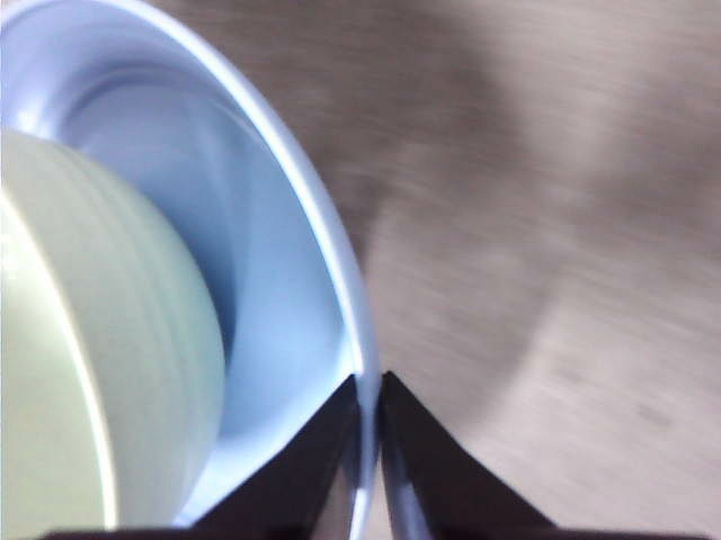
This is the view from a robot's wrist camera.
The distance separating the bowl @ (91, 339) and the spot at pixel (705, 362) is roughly 0.15 m.
The distance separating the spot at pixel (452, 258) and the spot at pixel (589, 41) is roughly 0.07 m.
The distance separating the spot at pixel (597, 78) and the spot at pixel (134, 405) is roughly 0.14 m.
The distance separating the spot at pixel (445, 296) and the spot at pixel (73, 192) is roughly 0.11 m.
Measured from the camera, the spot at pixel (705, 362) is 0.13 m away.
